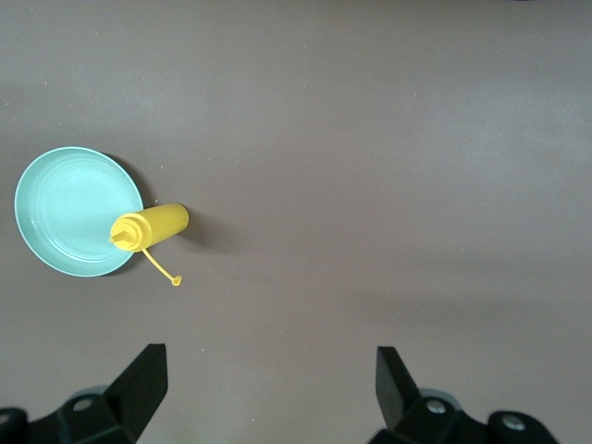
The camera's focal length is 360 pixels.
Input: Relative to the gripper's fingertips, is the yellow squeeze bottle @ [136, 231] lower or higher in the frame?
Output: Higher.
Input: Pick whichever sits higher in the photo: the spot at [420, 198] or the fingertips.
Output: The spot at [420, 198].
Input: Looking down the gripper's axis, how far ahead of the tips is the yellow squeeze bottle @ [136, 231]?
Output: Roughly 241 millimeters.
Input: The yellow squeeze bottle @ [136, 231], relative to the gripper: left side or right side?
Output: Left.
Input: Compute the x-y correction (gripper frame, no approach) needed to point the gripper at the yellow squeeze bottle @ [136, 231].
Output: Left: 168 millimeters, then up: 23 millimeters.
